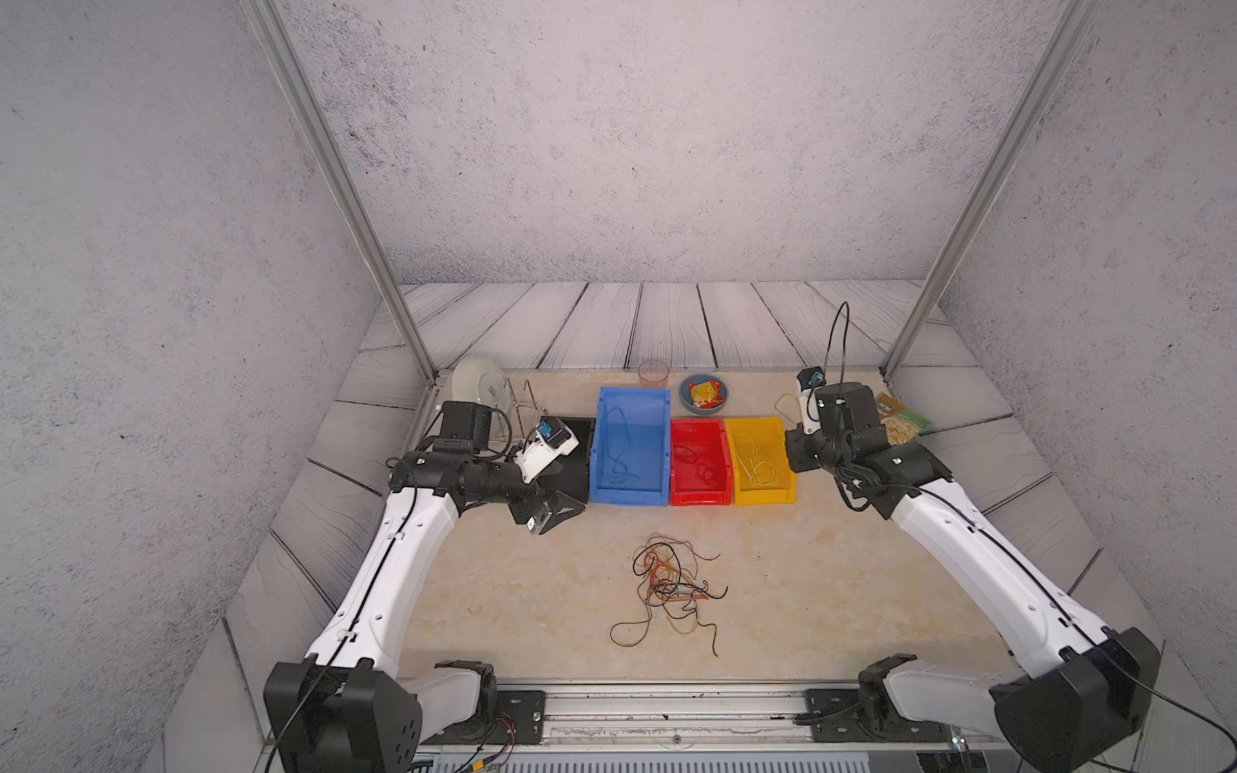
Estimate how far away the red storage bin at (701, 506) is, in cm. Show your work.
Opposite edges: (670, 506), (732, 505)
Actual size ≈ 12.5 cm
Apparent size = sqrt((732 - 670)^2 + (506 - 505)^2) = 62 px
Focal length ≈ 490 px
Distance = focal length * actual size / apparent size = 490 * 12.5 / 62 = 98.8 cm
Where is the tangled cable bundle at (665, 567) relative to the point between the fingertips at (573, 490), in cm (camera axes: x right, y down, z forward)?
15.1, 16.1, 12.9
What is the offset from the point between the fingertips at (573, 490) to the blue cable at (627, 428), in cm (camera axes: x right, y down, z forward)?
7.8, -7.9, 35.6
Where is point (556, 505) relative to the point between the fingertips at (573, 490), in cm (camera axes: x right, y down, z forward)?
-1.1, 0.4, -9.8
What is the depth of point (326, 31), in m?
0.739
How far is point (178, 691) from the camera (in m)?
0.585
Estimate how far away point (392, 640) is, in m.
0.429
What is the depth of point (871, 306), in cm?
113.2
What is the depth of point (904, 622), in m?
0.841
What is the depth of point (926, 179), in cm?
91.1
